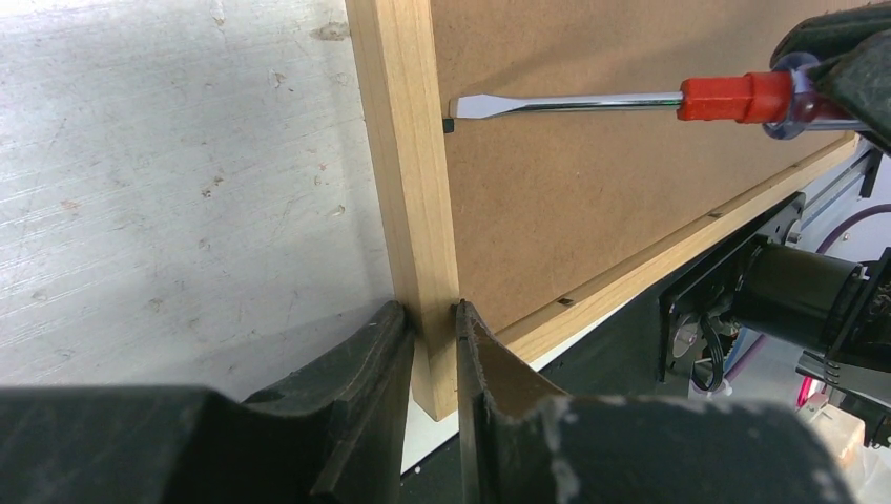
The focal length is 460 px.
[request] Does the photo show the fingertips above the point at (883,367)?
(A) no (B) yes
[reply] (B) yes
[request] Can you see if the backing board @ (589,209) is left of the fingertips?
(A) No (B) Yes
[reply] (A) No
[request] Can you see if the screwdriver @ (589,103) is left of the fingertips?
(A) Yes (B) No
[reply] (B) No
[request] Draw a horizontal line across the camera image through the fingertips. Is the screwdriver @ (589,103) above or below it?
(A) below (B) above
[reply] (B) above
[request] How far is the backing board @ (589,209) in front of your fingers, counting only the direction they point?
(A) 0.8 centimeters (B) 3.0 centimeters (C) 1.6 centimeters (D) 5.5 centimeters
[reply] (D) 5.5 centimeters
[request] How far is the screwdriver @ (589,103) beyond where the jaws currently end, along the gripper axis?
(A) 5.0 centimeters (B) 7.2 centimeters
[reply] (A) 5.0 centimeters
